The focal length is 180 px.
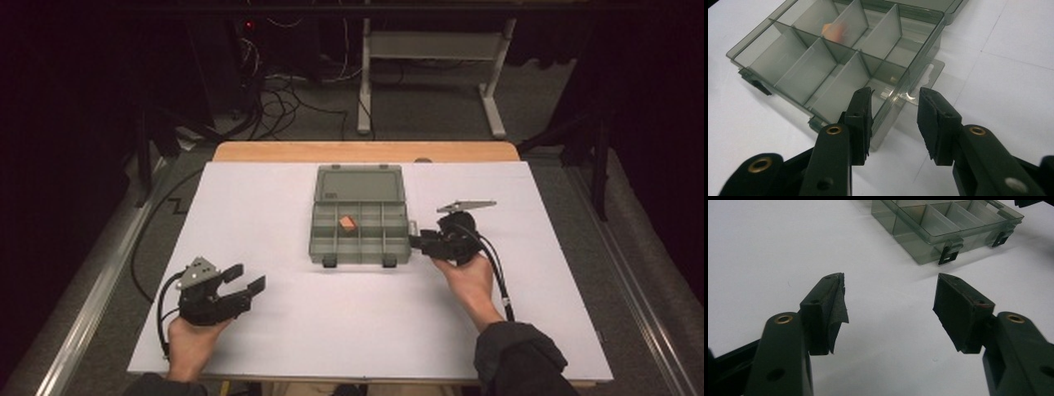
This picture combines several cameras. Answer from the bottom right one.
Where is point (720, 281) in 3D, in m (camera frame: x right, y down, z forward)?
(-0.139, -0.014, 0.151)

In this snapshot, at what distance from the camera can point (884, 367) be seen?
134mm

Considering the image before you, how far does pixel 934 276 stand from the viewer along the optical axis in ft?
0.68

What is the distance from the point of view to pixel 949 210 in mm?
258

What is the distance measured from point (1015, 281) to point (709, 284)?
1.097 feet

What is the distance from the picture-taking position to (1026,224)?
0.36m

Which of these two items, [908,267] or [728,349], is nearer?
[728,349]

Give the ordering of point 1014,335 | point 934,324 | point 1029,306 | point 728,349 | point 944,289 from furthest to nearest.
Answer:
point 1029,306
point 934,324
point 728,349
point 944,289
point 1014,335

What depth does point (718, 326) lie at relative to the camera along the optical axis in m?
0.13

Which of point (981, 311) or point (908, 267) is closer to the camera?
point (981, 311)

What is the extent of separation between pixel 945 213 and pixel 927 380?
0.23 metres

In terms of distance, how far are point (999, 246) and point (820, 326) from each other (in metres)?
0.31

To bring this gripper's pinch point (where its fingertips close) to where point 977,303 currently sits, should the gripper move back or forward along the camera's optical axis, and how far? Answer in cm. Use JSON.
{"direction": "back", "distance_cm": 3.2}

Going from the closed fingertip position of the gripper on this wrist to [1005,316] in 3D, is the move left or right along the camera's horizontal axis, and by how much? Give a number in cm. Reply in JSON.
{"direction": "right", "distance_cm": 4.7}

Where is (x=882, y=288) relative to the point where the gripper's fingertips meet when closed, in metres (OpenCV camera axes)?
(-0.003, -0.005, 0.074)

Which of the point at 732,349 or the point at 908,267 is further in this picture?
the point at 908,267

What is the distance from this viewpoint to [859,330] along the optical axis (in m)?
0.15

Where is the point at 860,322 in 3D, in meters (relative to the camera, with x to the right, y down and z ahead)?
(-0.018, 0.021, 0.153)

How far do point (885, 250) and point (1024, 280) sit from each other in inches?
7.55

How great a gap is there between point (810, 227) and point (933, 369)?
21.3cm

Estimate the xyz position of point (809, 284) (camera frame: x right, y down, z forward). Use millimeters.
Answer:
(-68, -13, 168)

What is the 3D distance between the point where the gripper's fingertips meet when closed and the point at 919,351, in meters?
0.07

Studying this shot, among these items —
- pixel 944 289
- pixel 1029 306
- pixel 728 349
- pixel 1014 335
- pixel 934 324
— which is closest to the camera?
pixel 1014 335

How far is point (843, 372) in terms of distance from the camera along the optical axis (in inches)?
4.98

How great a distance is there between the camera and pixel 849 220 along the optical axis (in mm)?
251

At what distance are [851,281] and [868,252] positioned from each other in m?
0.06

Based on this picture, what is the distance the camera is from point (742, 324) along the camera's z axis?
13.3 centimetres
